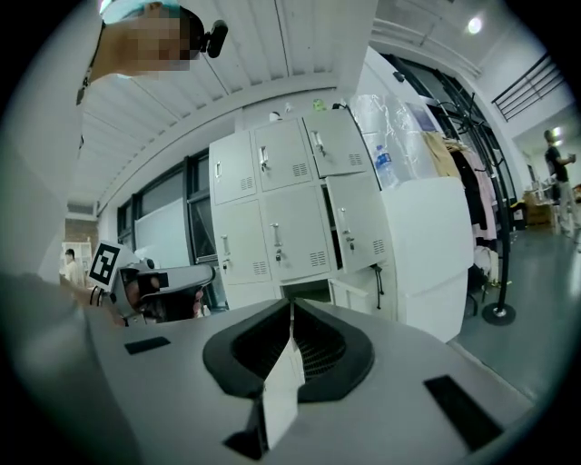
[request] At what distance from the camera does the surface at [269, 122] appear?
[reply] 69.1 centimeters.
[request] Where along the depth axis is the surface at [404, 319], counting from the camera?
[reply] 49.9 centimeters.
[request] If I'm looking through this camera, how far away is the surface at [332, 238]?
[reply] 62.8 centimeters.
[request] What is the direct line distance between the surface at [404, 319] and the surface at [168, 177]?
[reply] 309.6 centimeters.
